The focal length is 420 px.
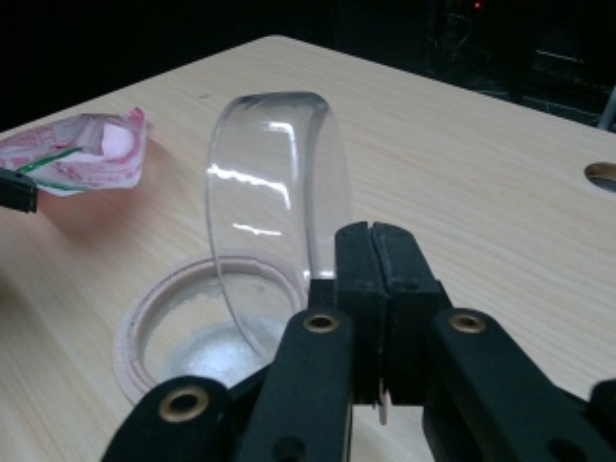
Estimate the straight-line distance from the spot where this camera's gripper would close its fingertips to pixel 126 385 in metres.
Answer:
0.100

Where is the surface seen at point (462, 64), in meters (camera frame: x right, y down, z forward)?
(0.711, -0.763, 1.866)

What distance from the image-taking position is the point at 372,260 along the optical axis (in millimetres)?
91

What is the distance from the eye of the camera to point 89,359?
267 mm

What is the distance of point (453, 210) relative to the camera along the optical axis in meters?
0.344

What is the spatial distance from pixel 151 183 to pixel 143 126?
53mm

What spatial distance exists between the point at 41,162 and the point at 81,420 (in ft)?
0.540

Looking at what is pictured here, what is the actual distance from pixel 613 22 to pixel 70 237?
1978 millimetres

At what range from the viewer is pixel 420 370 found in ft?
0.257

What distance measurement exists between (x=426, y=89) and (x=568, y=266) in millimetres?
307

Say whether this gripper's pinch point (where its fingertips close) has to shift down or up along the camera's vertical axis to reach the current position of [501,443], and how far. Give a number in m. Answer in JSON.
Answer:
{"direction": "down", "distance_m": 0.019}

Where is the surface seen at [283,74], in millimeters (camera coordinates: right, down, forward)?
(-32, -214, 572)

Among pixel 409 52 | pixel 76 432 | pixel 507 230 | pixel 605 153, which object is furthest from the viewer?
pixel 409 52

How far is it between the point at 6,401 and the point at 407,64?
64.24 inches

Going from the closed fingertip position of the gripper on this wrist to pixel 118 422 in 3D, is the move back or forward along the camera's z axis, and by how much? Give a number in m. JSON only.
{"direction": "forward", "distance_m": 0.124}

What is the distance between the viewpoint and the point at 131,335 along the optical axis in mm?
165

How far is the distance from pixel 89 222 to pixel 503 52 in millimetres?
1787

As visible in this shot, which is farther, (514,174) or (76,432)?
(514,174)

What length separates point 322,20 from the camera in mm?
1524

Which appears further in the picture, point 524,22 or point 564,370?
point 524,22

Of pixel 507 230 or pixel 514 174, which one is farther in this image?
pixel 514 174

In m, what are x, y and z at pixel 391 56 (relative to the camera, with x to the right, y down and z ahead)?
(0.323, -0.670, 1.585)

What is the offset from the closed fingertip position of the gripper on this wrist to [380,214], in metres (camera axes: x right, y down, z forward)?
(0.045, -0.020, 0.235)

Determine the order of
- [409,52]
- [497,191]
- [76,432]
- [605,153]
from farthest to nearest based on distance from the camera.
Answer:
[409,52]
[605,153]
[497,191]
[76,432]

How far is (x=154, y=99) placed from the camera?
540 millimetres

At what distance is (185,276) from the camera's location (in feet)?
0.612

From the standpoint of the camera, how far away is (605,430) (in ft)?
0.170
